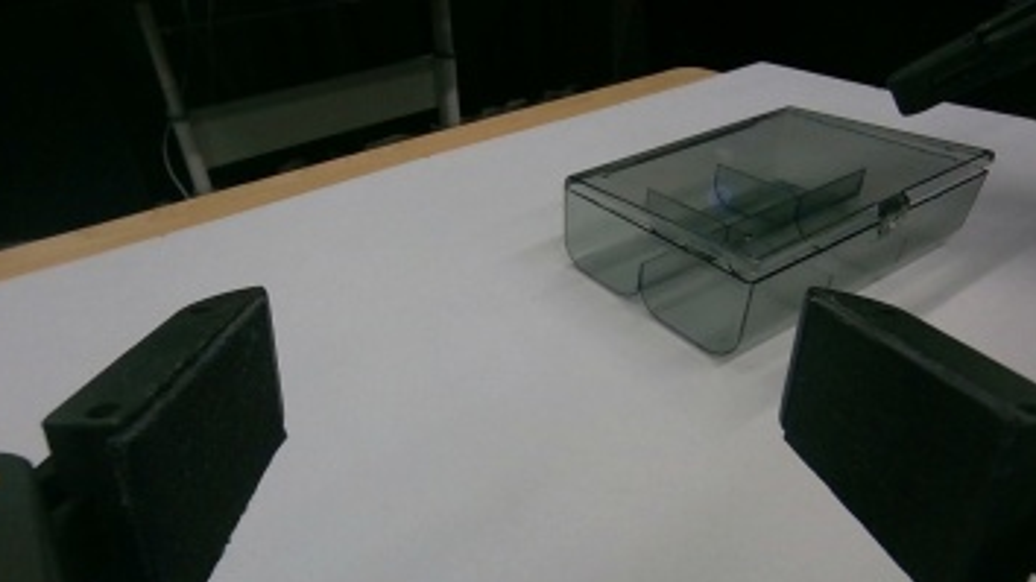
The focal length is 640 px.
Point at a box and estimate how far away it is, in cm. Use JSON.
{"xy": [797, 200], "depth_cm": 34.9}
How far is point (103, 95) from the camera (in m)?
1.513
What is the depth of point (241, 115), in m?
1.603
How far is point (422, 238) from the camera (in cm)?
40.0
